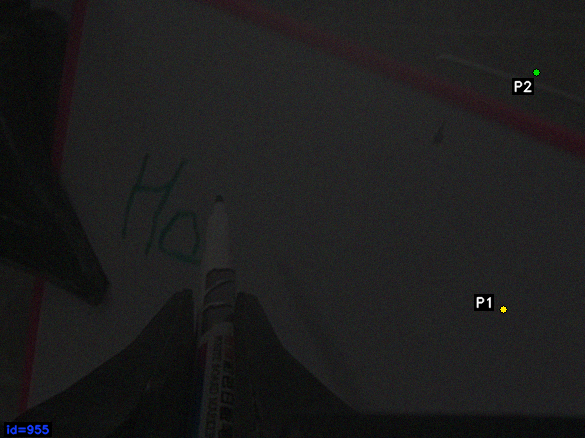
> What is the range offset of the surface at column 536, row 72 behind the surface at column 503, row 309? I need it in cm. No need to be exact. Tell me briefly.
Roughly 33 cm.
